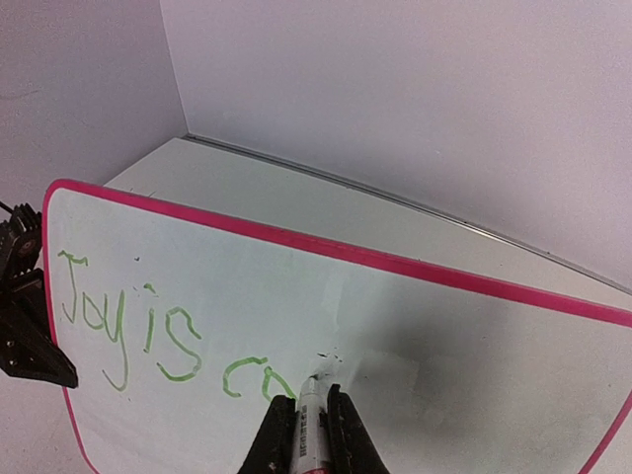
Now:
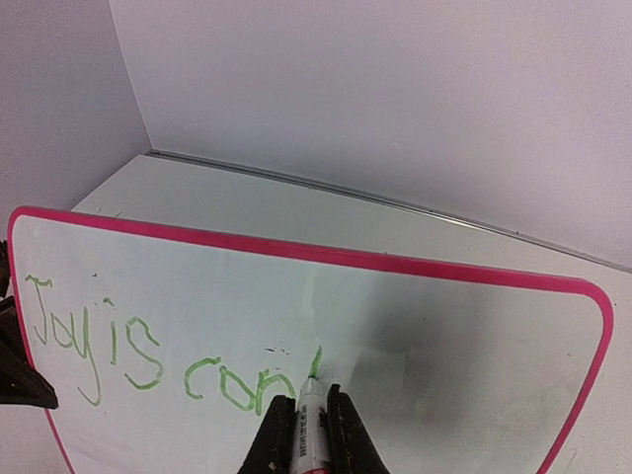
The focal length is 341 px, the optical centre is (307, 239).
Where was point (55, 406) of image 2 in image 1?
[75, 385]
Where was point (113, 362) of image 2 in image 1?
[146, 350]
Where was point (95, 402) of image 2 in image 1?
[119, 387]
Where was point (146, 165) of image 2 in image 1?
[181, 149]
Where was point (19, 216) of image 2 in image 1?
[57, 189]
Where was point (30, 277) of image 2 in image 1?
[63, 253]
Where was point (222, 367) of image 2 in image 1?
[267, 368]
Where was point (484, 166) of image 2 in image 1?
[523, 183]
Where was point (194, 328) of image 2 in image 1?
[242, 324]
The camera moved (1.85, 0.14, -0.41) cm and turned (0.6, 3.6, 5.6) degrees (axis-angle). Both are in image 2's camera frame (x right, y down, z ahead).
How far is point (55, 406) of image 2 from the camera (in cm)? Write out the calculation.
Match in image 1: (75, 385)
Lens distortion: too large to triangulate
Depth ≈ 19.3 cm
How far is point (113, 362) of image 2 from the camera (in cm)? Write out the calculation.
Match in image 1: (146, 350)
Lens distortion: too large to triangulate
Depth ≈ 16.7 cm
